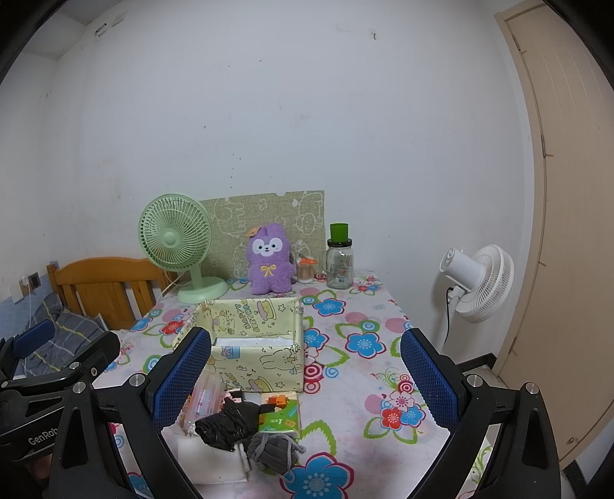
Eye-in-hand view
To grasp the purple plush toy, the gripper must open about 12 cm.
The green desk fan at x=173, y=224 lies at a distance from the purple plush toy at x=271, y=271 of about 30 cm.
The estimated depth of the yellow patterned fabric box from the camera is 45 cm.
